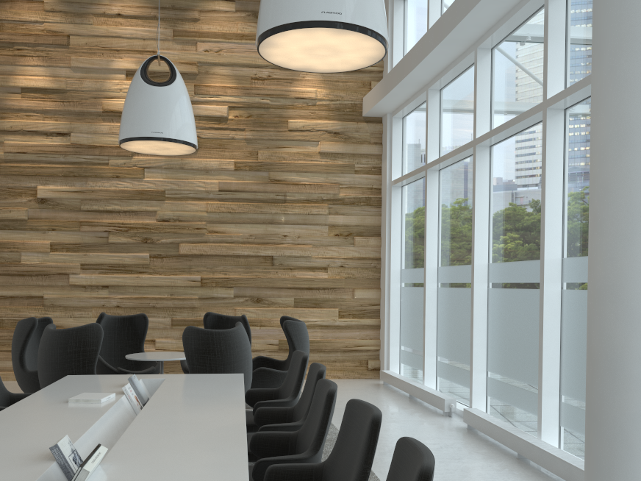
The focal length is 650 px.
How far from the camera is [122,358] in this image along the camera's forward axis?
8679 mm

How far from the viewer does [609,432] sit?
3394 millimetres

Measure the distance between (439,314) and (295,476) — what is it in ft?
19.2

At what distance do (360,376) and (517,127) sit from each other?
534 centimetres

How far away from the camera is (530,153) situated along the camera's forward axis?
6476 mm

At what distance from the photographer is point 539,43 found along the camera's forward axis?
640cm

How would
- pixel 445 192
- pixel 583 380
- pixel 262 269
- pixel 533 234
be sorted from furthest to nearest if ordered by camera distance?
pixel 262 269 > pixel 445 192 > pixel 533 234 > pixel 583 380

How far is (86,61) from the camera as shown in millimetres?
10467

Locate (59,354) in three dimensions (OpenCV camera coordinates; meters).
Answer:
(-2.42, 1.05, 6.03)

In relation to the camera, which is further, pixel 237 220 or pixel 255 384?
pixel 237 220

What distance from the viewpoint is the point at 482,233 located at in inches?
290

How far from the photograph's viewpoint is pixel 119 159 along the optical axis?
10.4 meters

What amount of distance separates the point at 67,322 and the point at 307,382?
22.1ft

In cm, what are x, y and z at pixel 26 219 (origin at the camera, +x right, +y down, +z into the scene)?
(-455, -31, 1025)

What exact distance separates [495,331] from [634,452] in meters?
3.81

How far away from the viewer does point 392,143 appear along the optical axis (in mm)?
10522

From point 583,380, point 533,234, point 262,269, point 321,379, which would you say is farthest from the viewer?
point 262,269

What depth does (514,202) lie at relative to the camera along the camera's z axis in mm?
6758

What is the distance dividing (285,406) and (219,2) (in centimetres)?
772

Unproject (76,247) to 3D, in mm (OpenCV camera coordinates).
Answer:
(-3815, 117, 10299)

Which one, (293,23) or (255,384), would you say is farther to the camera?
(255,384)

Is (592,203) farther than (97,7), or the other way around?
(97,7)

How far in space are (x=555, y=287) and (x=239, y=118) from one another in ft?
21.0
